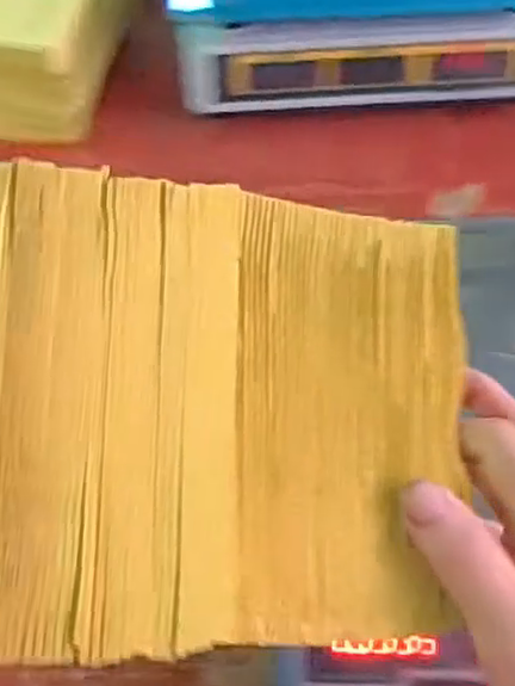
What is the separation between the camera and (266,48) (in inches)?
24.65

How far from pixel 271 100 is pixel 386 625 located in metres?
0.486

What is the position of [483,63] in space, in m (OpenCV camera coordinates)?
(0.186, -0.229, 0.633)

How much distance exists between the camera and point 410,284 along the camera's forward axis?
0.998 ft

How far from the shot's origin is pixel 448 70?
637 millimetres

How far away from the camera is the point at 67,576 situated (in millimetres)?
235

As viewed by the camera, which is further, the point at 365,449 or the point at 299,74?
the point at 299,74

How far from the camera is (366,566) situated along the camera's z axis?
271 millimetres

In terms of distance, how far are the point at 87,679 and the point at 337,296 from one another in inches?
12.60

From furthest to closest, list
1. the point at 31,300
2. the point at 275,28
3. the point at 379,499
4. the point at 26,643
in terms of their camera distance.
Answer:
the point at 275,28
the point at 379,499
the point at 31,300
the point at 26,643

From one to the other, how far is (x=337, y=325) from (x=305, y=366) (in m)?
0.022

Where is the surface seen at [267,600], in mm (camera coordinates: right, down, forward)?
(3, 86, 252)

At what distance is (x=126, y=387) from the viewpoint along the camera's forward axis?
25.5 centimetres

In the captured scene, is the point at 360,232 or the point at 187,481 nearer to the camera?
the point at 187,481

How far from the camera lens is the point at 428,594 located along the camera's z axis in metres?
0.277

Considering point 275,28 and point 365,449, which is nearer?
point 365,449

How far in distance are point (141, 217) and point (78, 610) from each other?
0.133 meters

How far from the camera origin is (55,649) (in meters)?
0.230

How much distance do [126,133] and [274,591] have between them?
1.612 ft

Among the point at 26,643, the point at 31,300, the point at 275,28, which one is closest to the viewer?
the point at 26,643

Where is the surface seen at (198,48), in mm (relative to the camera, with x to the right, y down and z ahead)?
(-47, -236, 620)

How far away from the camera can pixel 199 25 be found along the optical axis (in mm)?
614

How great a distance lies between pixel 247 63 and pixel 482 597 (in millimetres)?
491
